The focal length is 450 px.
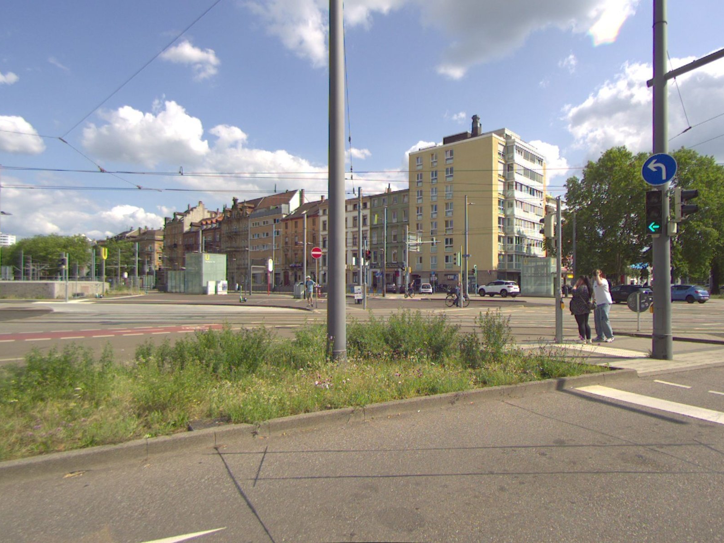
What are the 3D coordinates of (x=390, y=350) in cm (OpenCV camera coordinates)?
(53, 137, 806)

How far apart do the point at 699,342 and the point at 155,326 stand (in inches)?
565

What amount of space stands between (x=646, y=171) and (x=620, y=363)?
398cm

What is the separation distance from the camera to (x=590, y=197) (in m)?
62.8

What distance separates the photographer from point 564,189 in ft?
227

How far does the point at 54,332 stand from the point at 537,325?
1379cm

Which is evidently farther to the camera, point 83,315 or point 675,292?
point 675,292

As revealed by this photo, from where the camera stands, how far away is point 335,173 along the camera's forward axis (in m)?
6.72

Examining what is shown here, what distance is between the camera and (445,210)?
71135mm

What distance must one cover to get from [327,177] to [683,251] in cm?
7418

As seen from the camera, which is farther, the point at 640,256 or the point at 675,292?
the point at 640,256

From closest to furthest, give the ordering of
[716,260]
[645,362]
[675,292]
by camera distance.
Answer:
[645,362] < [675,292] < [716,260]

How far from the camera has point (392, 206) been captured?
78363mm

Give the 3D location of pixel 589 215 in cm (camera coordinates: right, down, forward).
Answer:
(3170, -752, 6083)

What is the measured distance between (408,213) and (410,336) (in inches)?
2729

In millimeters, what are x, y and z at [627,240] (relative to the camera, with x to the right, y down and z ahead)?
(37015, -4205, 60817)

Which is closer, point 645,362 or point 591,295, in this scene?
point 645,362

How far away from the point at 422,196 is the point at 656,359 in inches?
2667

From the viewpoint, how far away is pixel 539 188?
75.4m

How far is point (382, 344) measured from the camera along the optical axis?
24.3 feet

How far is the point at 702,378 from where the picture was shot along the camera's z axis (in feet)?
21.2

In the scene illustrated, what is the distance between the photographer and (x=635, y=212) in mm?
57500

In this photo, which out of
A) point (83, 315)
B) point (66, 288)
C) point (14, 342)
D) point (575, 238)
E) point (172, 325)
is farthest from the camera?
point (575, 238)
